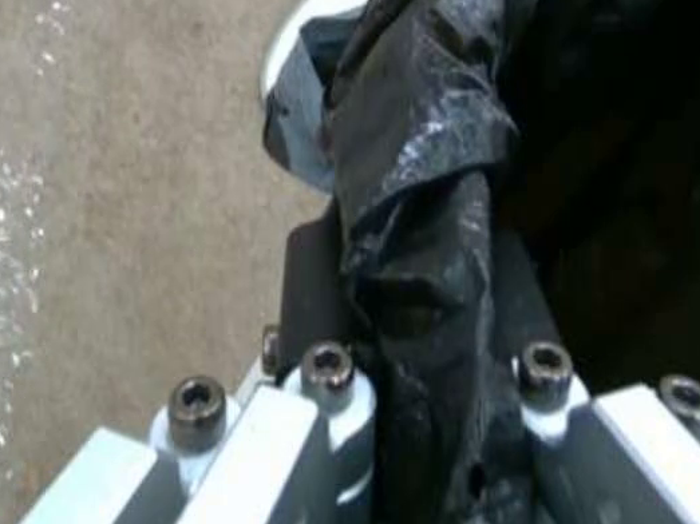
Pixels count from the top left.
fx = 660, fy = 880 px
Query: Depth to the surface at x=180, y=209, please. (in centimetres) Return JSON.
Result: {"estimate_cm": 55.8}
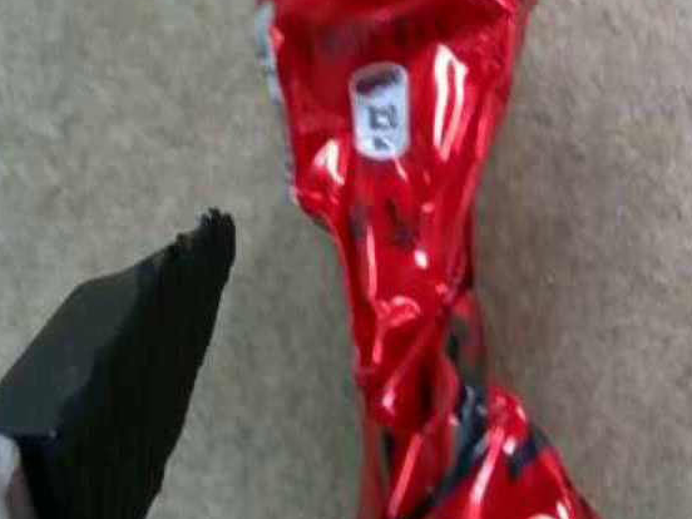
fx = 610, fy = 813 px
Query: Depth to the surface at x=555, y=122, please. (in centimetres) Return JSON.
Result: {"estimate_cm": 13.9}
